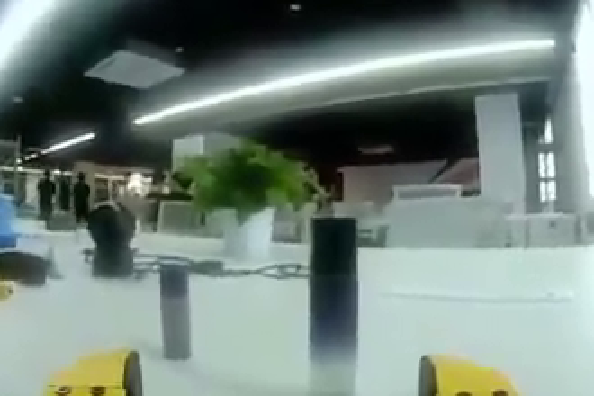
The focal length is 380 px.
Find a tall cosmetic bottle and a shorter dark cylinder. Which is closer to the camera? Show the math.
Tall cosmetic bottle: pixel (333, 306), depth: about 21.9 cm
Shorter dark cylinder: pixel (175, 310), depth: about 28.7 cm
Comparison: 21.9 < 28.7
Closer: tall cosmetic bottle
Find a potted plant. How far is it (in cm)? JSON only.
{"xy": [251, 184], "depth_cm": 94.4}
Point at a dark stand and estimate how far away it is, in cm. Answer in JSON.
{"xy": [112, 238], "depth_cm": 62.3}
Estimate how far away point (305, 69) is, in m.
4.177
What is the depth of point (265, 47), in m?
3.716
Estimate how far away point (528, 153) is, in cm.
464.9
